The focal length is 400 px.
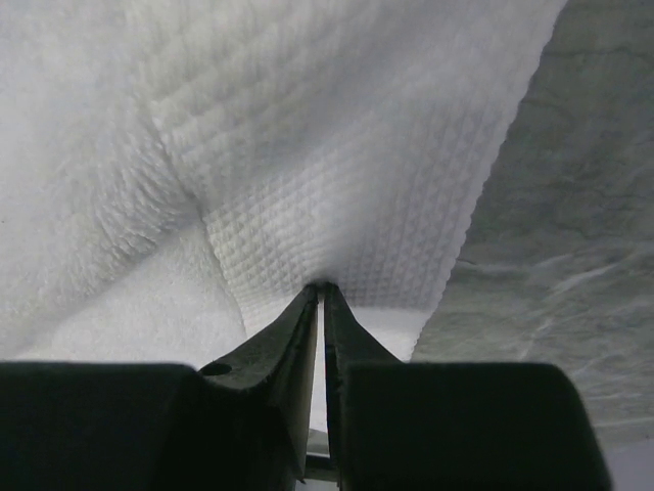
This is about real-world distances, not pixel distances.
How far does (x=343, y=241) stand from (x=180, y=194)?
50mm

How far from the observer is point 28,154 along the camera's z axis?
0.347 ft

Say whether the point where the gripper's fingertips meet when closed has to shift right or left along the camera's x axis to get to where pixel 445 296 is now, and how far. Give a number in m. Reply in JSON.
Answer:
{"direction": "right", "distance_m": 0.046}

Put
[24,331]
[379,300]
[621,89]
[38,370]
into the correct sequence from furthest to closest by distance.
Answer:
[24,331], [379,300], [621,89], [38,370]

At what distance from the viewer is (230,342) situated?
0.610 ft

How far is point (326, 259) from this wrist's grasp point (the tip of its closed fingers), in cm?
2.3

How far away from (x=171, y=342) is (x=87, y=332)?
3.8cm

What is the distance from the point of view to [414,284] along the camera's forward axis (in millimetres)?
141

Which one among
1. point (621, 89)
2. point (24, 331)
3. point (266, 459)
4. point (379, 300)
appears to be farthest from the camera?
point (24, 331)

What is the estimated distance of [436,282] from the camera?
5.55 inches

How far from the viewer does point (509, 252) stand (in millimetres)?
127

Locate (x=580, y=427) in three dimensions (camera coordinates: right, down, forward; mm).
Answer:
(20, 15, 32)

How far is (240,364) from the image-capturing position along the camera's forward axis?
0.252ft

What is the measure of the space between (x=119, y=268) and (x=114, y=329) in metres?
0.056

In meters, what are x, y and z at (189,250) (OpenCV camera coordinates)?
(-0.049, 0.002, 0.134)

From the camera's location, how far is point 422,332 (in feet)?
0.572

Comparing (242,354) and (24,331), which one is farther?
(24,331)

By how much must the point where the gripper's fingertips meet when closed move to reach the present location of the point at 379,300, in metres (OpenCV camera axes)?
(0.022, 0.003, 0.000)

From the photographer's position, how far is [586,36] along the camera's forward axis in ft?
0.247

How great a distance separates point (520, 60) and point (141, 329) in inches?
7.00

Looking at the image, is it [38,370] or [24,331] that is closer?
[38,370]

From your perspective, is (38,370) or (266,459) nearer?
(38,370)

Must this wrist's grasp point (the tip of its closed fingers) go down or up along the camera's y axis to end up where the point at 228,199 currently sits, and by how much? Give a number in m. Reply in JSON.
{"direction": "up", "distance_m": 0.031}

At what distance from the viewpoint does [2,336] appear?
0.183 metres

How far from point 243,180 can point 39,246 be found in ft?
0.264

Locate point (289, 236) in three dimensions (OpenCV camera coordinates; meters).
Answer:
(-0.014, -0.002, 0.124)

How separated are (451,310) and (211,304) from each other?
0.095 metres
